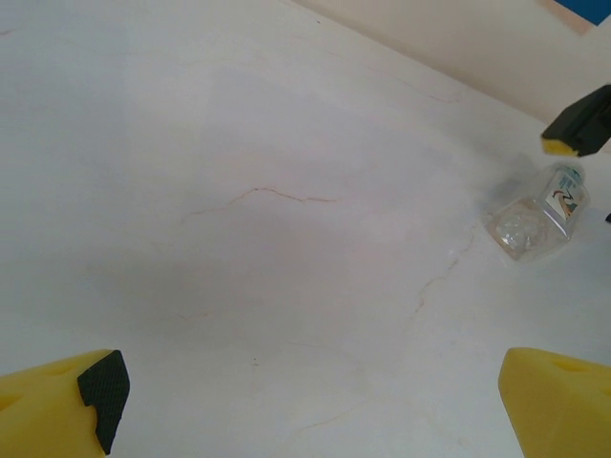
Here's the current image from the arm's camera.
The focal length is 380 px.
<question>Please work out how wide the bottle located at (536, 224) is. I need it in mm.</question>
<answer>About 58mm.</answer>
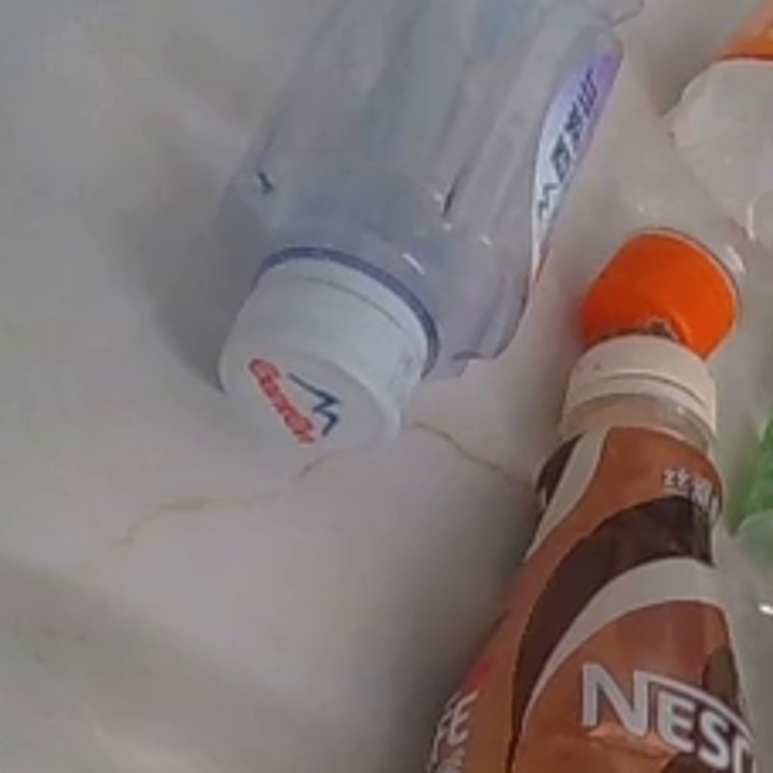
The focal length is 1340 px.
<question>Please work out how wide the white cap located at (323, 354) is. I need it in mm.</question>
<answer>About 30mm.</answer>
